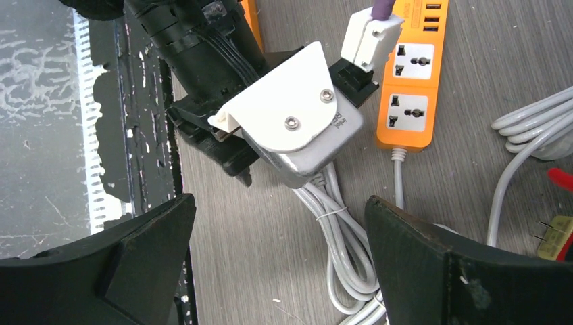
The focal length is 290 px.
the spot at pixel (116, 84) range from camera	15.0 inches
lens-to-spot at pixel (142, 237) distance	3.8 inches
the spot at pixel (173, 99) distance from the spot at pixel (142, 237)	11.7 inches
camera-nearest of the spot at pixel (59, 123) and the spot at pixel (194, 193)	the spot at pixel (194, 193)
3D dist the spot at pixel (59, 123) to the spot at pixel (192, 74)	13.5 inches
